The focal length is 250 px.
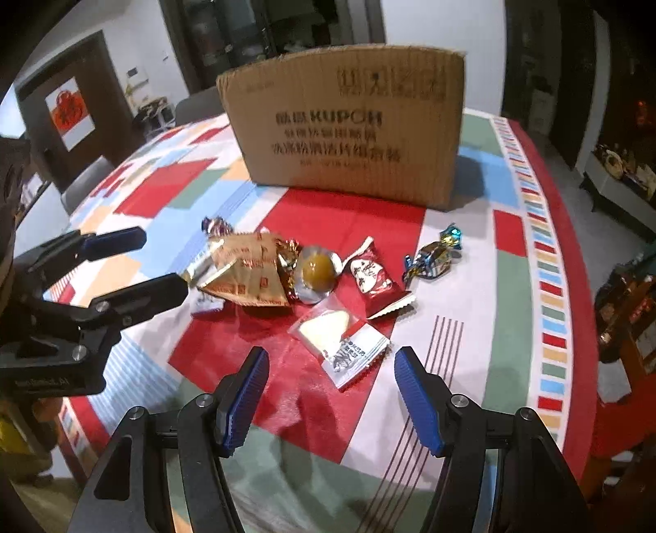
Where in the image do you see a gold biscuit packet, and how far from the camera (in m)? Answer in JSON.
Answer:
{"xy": [246, 270], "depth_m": 0.167}

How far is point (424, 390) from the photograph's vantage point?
0.084m

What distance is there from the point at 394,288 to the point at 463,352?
0.211ft

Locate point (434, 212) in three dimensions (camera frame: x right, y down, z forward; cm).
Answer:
(9.9, -6.8, 22.5)

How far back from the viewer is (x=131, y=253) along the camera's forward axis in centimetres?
27.8

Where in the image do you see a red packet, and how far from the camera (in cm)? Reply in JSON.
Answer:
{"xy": [372, 278], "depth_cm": 17.0}

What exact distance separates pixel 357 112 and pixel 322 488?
0.877 ft

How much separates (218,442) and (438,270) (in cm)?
17.5

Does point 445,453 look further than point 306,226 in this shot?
No

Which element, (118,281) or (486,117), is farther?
(486,117)

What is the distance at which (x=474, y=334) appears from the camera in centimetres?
15.2

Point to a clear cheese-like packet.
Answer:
(339, 340)

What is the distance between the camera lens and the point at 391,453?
0.391 feet

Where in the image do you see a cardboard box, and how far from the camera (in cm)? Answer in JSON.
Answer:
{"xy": [347, 123], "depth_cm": 18.4}

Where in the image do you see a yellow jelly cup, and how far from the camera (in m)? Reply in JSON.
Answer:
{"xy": [316, 270], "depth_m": 0.183}

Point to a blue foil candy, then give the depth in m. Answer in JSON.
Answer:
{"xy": [434, 256], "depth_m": 0.172}

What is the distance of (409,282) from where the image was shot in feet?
0.603

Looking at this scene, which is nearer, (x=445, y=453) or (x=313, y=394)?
(x=445, y=453)

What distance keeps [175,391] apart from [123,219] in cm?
40.1

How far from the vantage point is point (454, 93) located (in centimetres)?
12.7

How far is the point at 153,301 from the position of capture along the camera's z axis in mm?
98

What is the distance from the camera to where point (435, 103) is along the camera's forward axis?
5.50 inches

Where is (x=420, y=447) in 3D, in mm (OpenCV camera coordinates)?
(52, 96, 118)
